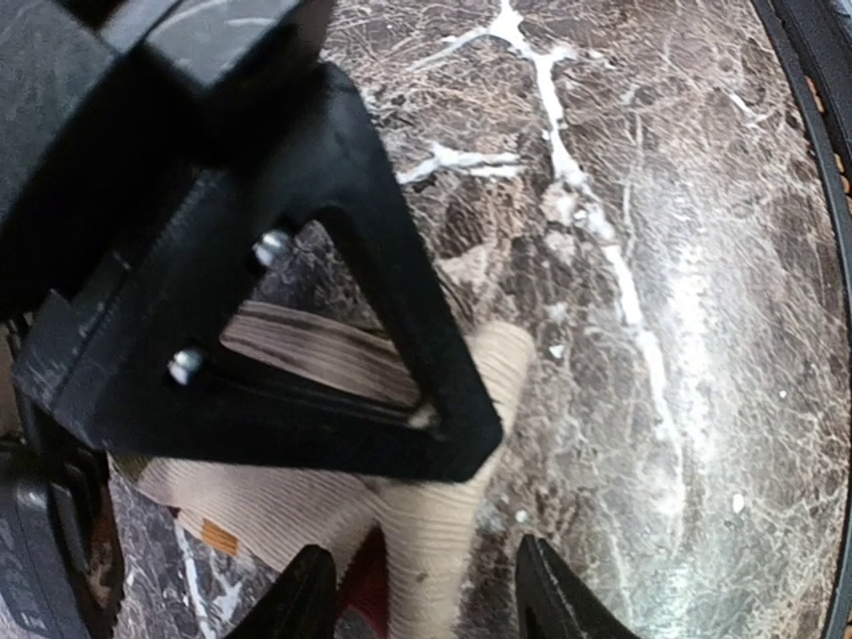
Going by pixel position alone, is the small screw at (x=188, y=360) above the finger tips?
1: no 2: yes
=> 2
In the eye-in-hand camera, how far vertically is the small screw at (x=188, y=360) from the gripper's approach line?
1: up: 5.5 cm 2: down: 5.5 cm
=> 1
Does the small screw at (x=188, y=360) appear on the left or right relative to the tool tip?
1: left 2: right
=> 1
